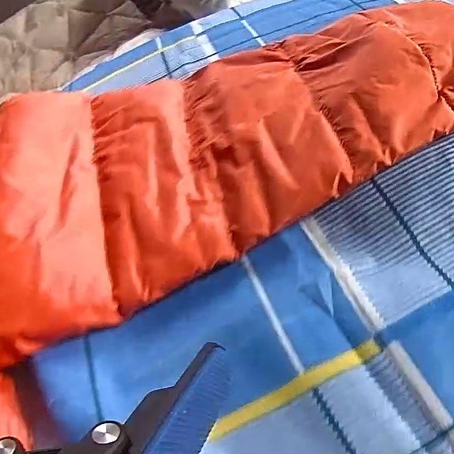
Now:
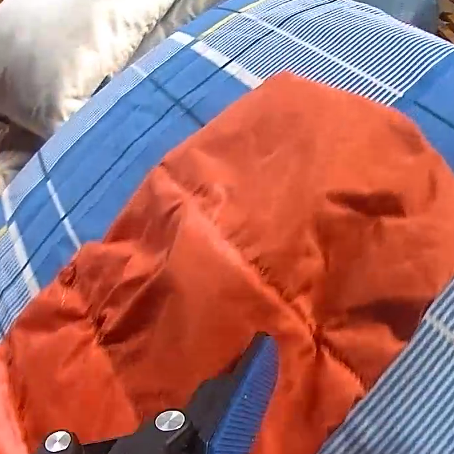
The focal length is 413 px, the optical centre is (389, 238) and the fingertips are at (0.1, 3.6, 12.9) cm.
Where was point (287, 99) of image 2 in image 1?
[441, 4]
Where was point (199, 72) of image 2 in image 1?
out of view
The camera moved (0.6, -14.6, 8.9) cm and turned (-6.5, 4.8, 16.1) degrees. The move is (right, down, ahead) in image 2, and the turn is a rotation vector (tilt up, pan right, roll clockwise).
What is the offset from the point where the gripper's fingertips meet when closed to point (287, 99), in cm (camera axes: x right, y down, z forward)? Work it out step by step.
Match in image 1: (441, 4)
Lens distortion: too large to triangulate
Depth ≈ 16.0 cm
Right of the camera ≈ -4.2 cm
Down from the camera ≈ -5.7 cm
From the fingertips = (right, down, depth) − fingertips = (-4.2, -5.7, 16.0) − (0.1, 3.6, 12.9) = (-4.3, -9.3, 3.1) cm
If I closed now, would that point be between the fingertips? no
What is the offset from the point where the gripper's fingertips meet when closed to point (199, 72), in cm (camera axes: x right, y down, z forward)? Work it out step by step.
Match in image 1: out of view, so can't triangulate
Depth ≈ 21.9 cm
Right of the camera ≈ -11.7 cm
Down from the camera ≈ -10.2 cm
From the fingertips = (right, down, depth) − fingertips = (-11.7, -10.2, 21.9) − (0.1, 3.6, 12.9) = (-11.8, -13.8, 9.0) cm
If I closed now, would that point be between the fingertips? no
